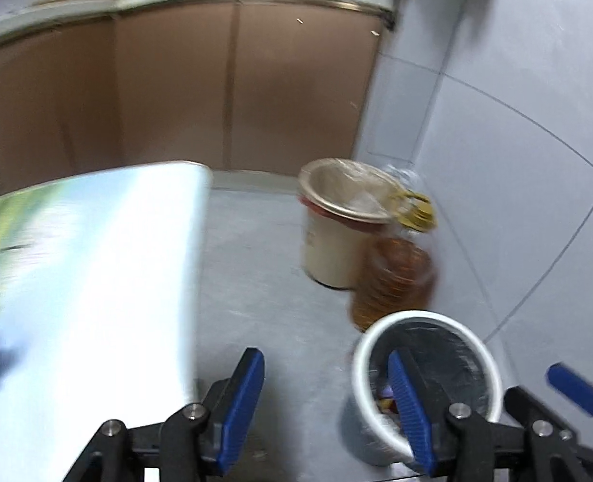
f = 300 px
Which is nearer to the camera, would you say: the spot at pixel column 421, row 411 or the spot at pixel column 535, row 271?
the spot at pixel column 421, row 411
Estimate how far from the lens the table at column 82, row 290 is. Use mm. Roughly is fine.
approx. 184 mm
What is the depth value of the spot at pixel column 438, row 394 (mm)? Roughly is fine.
approx. 76 mm
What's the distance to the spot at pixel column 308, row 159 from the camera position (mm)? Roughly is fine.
approx. 1042 mm
